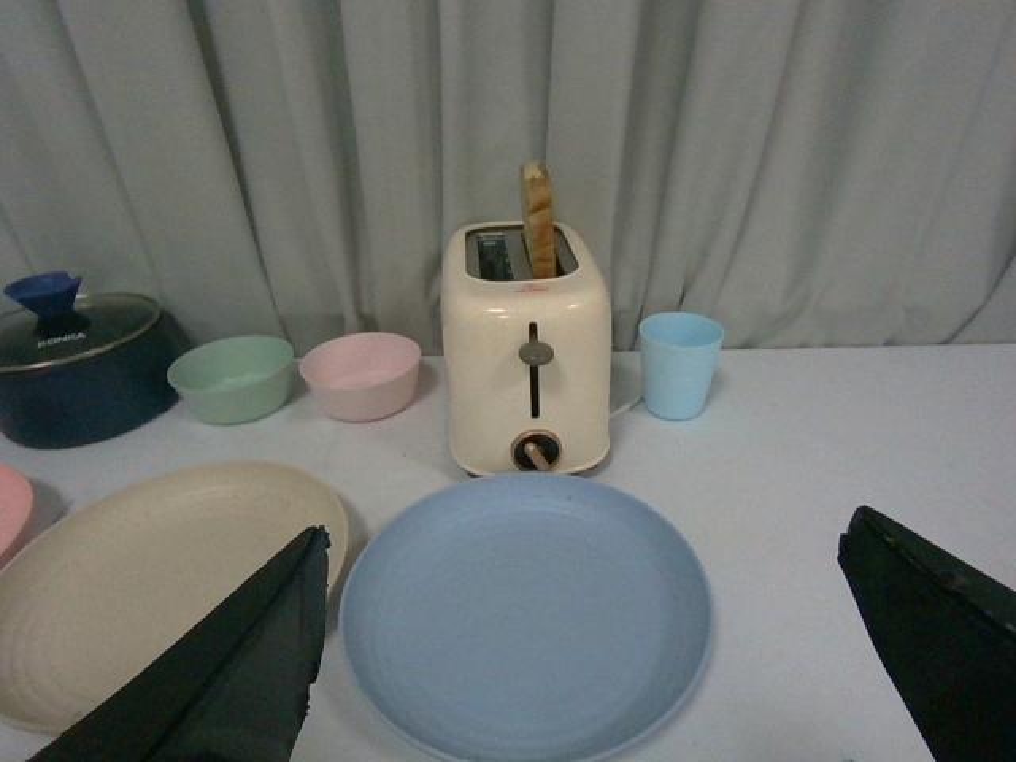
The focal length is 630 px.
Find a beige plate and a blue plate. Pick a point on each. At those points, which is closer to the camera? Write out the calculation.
Beige plate: pixel (132, 570), depth ≈ 44.2 cm
Blue plate: pixel (524, 618), depth ≈ 40.1 cm
Depths: 40.1 < 44.2
Closer: blue plate
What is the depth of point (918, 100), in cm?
55.9
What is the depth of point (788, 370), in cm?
67.5
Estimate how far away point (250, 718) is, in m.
0.072
